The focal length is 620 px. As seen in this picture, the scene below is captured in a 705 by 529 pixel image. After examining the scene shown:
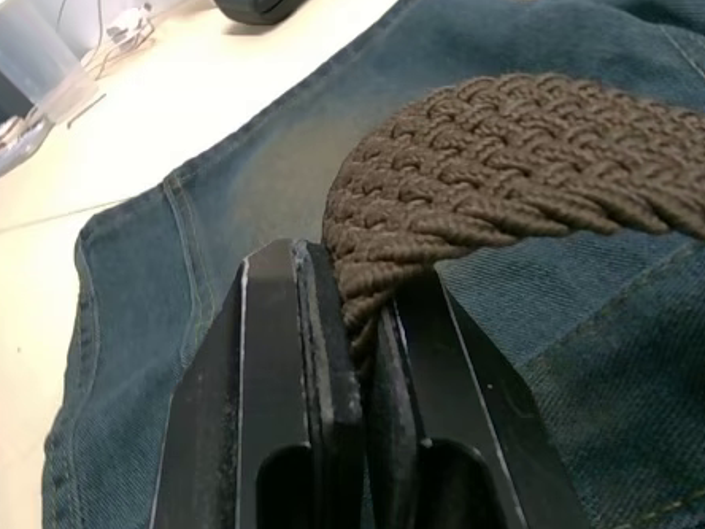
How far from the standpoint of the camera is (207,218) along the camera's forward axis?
0.303m

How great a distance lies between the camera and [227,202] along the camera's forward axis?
0.301m

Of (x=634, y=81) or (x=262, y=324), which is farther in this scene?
(x=634, y=81)

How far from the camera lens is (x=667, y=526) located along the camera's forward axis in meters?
0.114

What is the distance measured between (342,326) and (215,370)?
1.5 cm

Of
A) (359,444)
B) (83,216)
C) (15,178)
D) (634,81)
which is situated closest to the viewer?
(359,444)

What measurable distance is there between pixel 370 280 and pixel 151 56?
62.9 cm

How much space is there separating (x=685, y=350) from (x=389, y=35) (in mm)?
227

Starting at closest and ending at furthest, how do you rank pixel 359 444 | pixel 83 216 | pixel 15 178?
pixel 359 444, pixel 83 216, pixel 15 178

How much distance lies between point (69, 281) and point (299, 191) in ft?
0.574

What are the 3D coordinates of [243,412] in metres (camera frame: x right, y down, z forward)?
(-0.011, 0.014, 0.060)

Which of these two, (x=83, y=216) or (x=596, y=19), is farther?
(x=83, y=216)

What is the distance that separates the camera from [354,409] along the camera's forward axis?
0.204ft

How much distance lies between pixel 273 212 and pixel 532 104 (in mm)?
202

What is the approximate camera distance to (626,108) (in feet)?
0.259

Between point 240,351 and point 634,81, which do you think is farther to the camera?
point 634,81

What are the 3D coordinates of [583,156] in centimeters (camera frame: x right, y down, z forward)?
(2.6, -1.2, 7.2)

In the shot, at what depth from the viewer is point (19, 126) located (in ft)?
2.407

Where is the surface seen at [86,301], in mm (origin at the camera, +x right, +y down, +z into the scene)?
(-141, 19, 317)

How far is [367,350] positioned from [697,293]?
9.2 cm

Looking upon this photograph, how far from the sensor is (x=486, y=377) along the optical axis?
0.066m

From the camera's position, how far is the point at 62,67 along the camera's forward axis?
65.1cm

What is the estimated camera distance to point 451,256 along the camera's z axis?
7.1 cm
